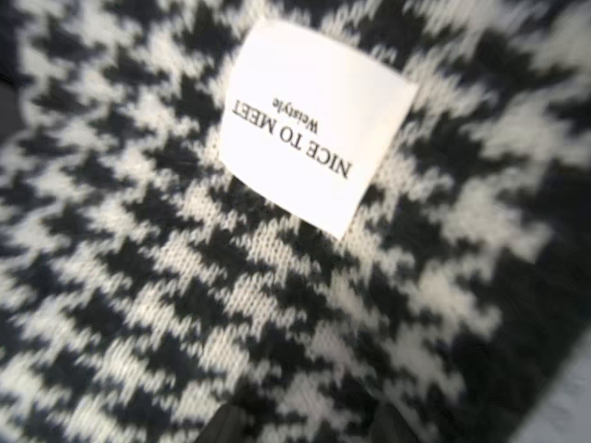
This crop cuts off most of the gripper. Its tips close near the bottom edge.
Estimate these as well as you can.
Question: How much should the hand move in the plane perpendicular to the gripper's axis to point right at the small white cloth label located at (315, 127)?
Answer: 0.3 cm right, then 8.0 cm up

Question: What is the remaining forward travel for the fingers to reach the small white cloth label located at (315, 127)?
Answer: 2.4 cm

